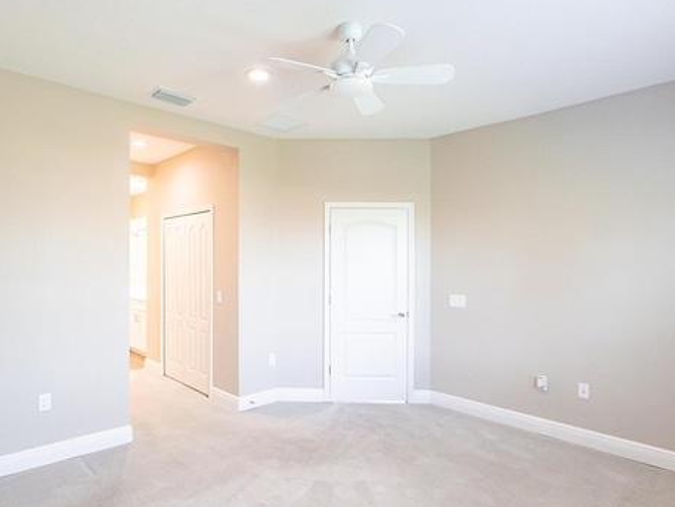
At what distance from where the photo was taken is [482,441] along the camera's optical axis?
3.70 m

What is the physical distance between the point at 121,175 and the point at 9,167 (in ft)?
2.50

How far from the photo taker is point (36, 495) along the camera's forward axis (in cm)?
257

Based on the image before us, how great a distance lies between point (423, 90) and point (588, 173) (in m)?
1.49

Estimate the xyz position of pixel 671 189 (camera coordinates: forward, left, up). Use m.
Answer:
(3.39, -2.32, 0.44)

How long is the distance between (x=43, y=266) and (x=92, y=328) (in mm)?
578

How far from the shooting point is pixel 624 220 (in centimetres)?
358

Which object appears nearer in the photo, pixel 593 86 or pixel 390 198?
pixel 593 86

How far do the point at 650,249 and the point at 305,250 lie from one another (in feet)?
9.47

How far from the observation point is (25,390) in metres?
2.93

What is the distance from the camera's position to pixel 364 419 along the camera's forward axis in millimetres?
4132

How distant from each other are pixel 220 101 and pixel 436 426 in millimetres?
3280

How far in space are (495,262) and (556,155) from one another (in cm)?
102

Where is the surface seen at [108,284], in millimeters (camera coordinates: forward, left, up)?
(3393, 1786, -242)

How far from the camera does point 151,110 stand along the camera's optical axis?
3687 mm

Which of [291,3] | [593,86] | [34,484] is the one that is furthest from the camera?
[593,86]

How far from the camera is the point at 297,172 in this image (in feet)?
15.5

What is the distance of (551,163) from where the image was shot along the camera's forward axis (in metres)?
3.98

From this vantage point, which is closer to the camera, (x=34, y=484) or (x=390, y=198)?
(x=34, y=484)

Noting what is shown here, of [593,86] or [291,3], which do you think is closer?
[291,3]

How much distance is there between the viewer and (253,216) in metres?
4.48

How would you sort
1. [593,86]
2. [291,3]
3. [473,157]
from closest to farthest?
[291,3] → [593,86] → [473,157]

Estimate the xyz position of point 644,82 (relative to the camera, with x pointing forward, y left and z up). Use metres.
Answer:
(3.41, -2.13, 1.19)
